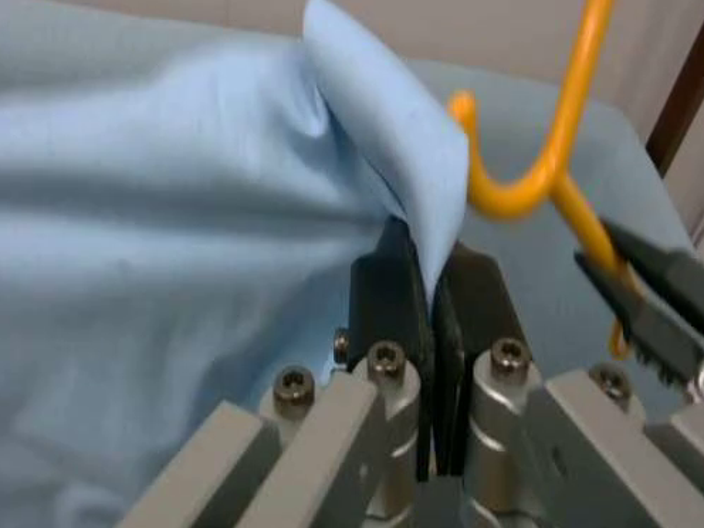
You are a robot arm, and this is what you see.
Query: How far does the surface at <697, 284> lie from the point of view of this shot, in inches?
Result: The surface at <697, 284> sits about 7.5 inches away.
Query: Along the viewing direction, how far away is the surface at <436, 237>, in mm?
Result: It's about 122 millimeters away.
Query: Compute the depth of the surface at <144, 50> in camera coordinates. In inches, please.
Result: The depth is 20.6 inches.
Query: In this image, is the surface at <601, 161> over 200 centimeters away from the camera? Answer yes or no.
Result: no
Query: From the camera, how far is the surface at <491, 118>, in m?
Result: 0.672 meters, roughly.
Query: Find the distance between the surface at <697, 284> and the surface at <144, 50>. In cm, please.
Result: ~54.0 centimeters
